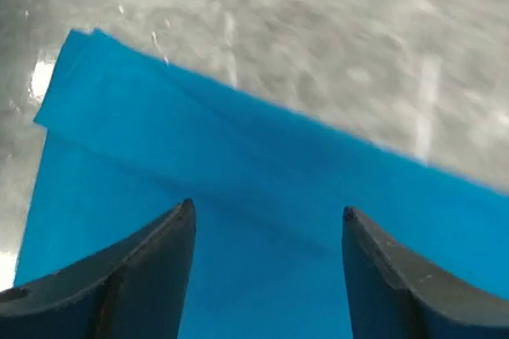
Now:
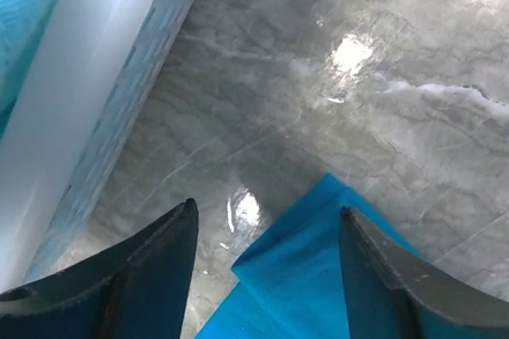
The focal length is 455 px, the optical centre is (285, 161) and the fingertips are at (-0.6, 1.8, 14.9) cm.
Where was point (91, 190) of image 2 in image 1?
out of view
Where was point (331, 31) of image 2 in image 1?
out of view
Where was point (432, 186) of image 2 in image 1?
[148, 13]
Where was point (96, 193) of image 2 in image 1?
out of view
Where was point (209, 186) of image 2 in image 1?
out of view
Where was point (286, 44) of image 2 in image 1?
out of view
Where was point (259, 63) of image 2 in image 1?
out of view
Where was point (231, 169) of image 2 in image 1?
out of view
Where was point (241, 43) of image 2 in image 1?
out of view
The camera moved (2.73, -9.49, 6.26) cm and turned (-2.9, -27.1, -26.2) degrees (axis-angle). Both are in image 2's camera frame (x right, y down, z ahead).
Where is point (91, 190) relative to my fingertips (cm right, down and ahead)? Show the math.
Same point in image 1: out of view, so can't triangulate
Depth by eye ~ 16.0 cm
Right of the camera = (x - centre x) * depth / focal length = (91 - 285) * 16.0 / 455 = -6.8 cm
Down from the camera = (y - centre y) * depth / focal length = (190 - 161) * 16.0 / 455 = 1.0 cm
From the fingertips = (right, down, depth) - fingertips = (-6.8, 1.0, 16.0) - (-0.6, 1.8, 14.9) = (-6.2, -0.8, 1.1) cm
If I closed now, would that point be between the fingertips? no
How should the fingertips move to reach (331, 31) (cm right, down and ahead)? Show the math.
Same point in image 1: out of view, so can't triangulate
Depth by eye ~ 16.2 cm
Right of the camera = (x - centre x) * depth / focal length = (331 - 285) * 16.2 / 455 = 1.6 cm
Down from the camera = (y - centre y) * depth / focal length = (31 - 161) * 16.2 / 455 = -4.6 cm
From the fingertips = (right, down, depth) - fingertips = (1.6, -4.6, 16.2) - (-0.6, 1.8, 14.9) = (2.2, -6.4, 1.3) cm
If I closed now, would that point be between the fingertips? no
